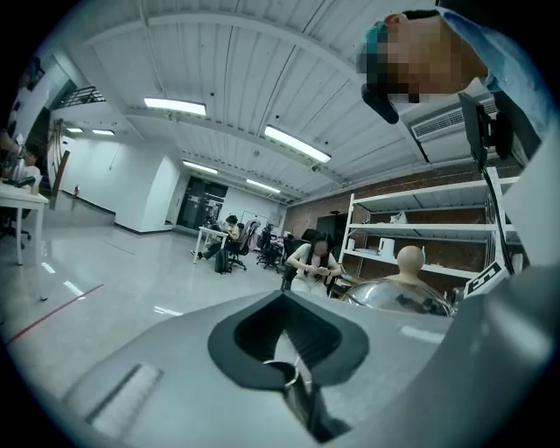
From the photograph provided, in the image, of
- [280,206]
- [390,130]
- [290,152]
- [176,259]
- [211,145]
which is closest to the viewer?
[390,130]

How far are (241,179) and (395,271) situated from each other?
4782 mm

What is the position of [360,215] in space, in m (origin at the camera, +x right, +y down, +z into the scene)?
(1.537, -0.195, 2.419)

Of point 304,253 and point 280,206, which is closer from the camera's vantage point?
point 304,253

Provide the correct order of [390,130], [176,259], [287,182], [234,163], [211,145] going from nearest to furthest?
[390,130], [176,259], [211,145], [234,163], [287,182]

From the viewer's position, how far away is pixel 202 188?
428.4cm

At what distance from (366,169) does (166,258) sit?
4.329 m

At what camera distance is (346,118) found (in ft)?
4.841

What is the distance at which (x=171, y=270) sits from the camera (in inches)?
63.54

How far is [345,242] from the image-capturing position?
1959mm

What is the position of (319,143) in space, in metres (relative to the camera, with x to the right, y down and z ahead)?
(0.680, -1.506, 2.170)

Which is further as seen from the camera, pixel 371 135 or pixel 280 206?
pixel 280 206

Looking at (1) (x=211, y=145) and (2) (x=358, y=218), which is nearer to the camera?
(2) (x=358, y=218)

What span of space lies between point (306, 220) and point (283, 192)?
1.368 m

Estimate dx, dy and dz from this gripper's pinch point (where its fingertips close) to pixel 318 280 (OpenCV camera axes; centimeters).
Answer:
(38.9, 55.4, 126.1)

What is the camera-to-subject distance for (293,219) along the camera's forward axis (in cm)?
513.6

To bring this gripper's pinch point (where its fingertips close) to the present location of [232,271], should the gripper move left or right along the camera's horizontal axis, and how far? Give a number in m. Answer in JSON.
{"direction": "left", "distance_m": 1.031}

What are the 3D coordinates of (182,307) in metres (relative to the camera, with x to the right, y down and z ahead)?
(-1.024, 0.840, 1.030)

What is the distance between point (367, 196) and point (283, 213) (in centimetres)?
322.9

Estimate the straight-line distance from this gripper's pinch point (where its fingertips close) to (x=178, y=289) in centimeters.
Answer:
189.9

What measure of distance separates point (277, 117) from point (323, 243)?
204.8 cm

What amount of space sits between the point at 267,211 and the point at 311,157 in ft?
9.028

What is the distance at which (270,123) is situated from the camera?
1.955m

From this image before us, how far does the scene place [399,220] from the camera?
1.451m

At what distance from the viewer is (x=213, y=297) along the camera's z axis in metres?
1.443

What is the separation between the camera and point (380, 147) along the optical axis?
68.03 inches

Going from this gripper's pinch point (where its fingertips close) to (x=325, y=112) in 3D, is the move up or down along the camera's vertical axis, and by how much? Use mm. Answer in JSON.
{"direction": "up", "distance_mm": 1649}
